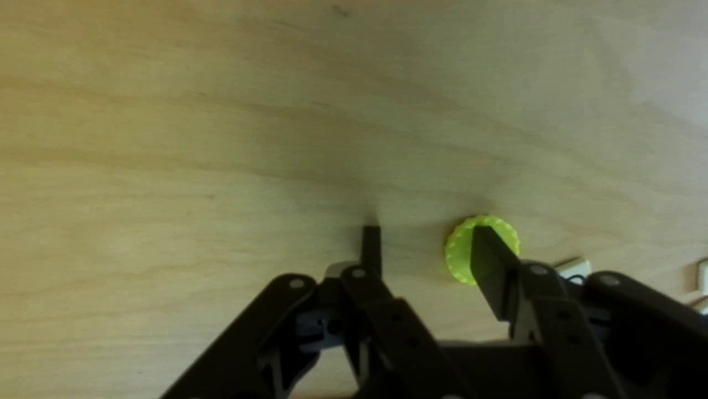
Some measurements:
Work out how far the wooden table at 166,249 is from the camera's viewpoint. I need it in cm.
It's about 15.3 cm away.

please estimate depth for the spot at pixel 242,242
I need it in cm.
15.6 cm.

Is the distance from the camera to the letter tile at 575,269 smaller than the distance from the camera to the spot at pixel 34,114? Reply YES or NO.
NO

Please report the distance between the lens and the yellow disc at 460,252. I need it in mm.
167 mm, roughly.

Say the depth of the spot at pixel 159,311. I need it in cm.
Looks like 16.2 cm.

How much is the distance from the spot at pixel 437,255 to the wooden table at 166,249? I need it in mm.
Just about 108 mm.

